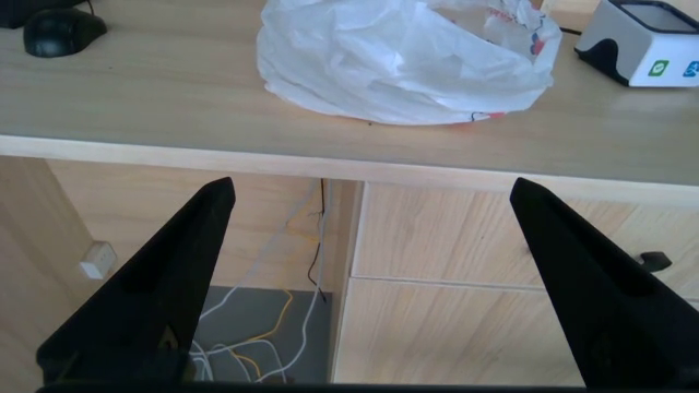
Distance of the bag at <404, 55> from the lens in centimetres? Roughly is fine. -> 23
Distance of pixel <504, 211> from the lens in centimetres? Roughly is fine. -> 31
Distance of pixel <376, 49> from the lens in centimetres? Roughly is fine. -> 22
Distance of pixel <78, 64> from the lens in centimetres? Roughly is fine. -> 36
Distance of pixel <422, 34> from the lens in centimetres? Roughly is fine. -> 21
Distance of pixel <66, 99> from the lens in centimetres? Roughly is fine. -> 31
